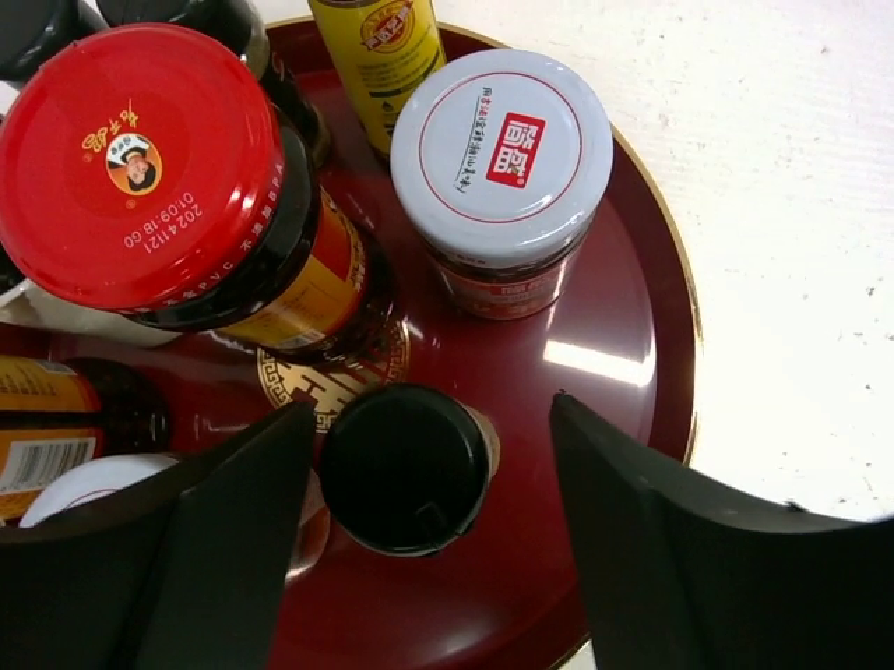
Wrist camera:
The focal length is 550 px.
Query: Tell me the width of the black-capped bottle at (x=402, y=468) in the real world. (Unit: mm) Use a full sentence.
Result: The true width of the black-capped bottle at (x=402, y=468) is 40 millimetres.
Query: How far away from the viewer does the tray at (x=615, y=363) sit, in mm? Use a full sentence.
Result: Measured from the camera, the tray at (x=615, y=363) is 230 millimetres away.
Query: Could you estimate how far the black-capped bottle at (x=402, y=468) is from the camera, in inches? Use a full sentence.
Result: The range from the camera to the black-capped bottle at (x=402, y=468) is 5.1 inches.
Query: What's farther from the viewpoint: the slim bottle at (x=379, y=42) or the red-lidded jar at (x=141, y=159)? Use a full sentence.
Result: From the camera's viewpoint, the farther of the slim bottle at (x=379, y=42) and the red-lidded jar at (x=141, y=159) is the slim bottle.
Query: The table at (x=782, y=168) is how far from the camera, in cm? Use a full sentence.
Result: The table at (x=782, y=168) lies at roughly 23.9 centimetres from the camera.
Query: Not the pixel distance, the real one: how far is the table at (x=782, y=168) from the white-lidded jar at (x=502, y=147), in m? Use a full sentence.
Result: Measured point to point, the table at (x=782, y=168) and the white-lidded jar at (x=502, y=147) are 0.162 metres apart.
